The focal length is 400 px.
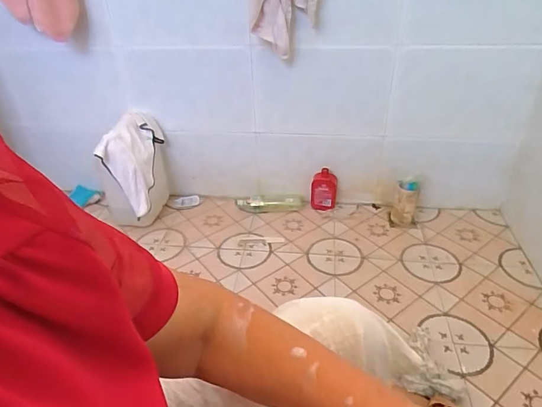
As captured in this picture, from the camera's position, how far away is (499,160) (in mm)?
1266

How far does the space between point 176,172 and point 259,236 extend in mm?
413

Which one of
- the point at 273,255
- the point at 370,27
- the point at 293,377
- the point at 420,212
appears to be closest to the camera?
the point at 293,377

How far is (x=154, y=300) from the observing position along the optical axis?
300mm

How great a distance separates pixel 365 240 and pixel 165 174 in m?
0.764

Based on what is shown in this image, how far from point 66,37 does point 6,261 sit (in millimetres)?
1250

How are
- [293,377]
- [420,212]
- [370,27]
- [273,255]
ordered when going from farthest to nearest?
[420,212] → [273,255] → [370,27] → [293,377]

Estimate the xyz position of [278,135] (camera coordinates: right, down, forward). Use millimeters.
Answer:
(26, -238, 1382)

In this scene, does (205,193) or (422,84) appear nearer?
(422,84)

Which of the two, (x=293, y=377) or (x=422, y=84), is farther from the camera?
(x=422, y=84)

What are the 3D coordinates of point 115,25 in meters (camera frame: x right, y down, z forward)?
(-0.476, -0.545, 1.215)

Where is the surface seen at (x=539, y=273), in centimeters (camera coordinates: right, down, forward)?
(78.5, 20.3, 116.0)

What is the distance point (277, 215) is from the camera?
143.1cm

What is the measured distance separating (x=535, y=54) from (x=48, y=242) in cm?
132.1

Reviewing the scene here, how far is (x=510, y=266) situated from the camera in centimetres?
118.6

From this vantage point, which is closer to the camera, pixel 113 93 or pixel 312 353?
pixel 312 353

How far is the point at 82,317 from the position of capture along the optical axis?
0.768ft

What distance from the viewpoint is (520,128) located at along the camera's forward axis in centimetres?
119.6

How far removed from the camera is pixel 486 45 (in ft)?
3.731

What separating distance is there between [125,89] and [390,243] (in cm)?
102.5

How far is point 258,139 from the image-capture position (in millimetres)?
1403

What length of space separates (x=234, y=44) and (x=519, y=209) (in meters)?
1.027

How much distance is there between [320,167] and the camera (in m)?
1.415
